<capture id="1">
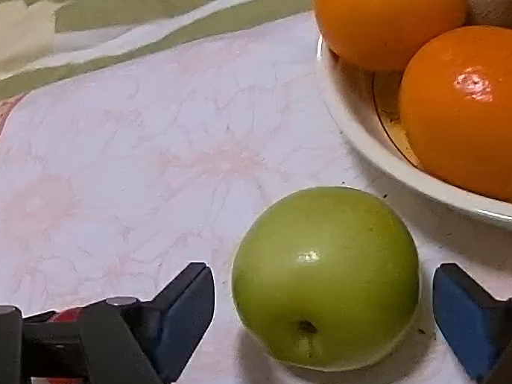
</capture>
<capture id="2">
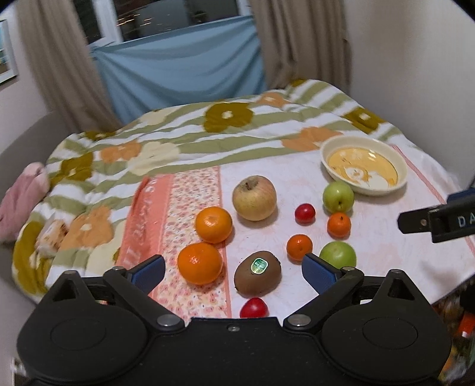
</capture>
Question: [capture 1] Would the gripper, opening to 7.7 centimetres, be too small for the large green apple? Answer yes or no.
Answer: no

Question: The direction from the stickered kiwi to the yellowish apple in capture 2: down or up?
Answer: up

